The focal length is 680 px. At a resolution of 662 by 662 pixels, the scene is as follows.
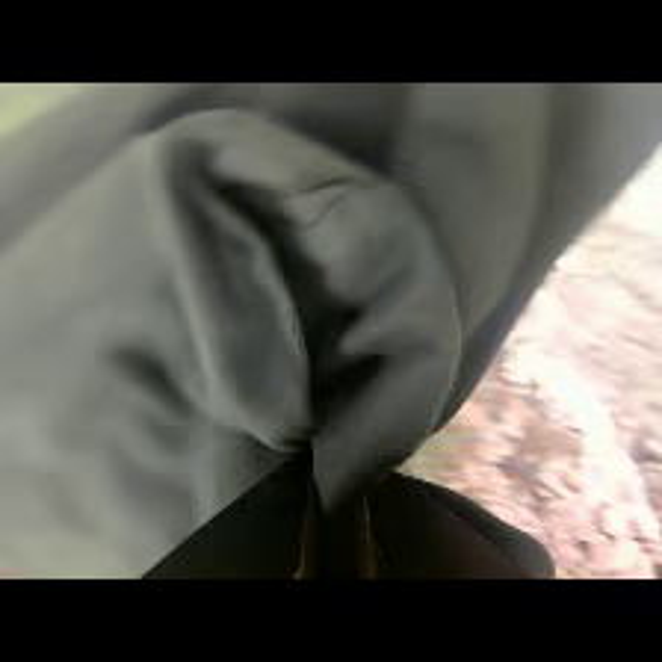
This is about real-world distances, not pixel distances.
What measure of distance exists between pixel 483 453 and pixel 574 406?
0.031 metres

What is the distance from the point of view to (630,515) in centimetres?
19.6

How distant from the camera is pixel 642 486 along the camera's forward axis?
0.627 ft

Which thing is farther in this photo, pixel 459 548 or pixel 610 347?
pixel 610 347

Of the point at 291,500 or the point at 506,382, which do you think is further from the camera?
the point at 506,382

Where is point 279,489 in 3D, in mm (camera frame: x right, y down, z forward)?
(-2, 24, 133)

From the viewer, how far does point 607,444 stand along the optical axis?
191 millimetres

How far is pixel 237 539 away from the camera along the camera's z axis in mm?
110

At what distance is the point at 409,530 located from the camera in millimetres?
114

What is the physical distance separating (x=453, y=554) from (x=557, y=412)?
0.105 m

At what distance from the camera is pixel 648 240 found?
6.66 inches

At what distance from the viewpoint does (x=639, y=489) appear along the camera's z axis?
0.192 meters

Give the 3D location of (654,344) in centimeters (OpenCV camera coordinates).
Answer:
(9.6, -0.6, 17.7)

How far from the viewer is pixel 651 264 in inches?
6.72

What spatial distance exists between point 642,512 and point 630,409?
32mm

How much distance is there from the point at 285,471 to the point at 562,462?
0.097m

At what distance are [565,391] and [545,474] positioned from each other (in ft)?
0.090

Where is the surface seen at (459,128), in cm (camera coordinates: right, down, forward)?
(4.1, -5.8, 16.3)

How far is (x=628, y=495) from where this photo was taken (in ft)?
0.636

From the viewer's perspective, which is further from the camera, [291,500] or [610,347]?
[610,347]

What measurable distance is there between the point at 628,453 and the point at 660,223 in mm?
64
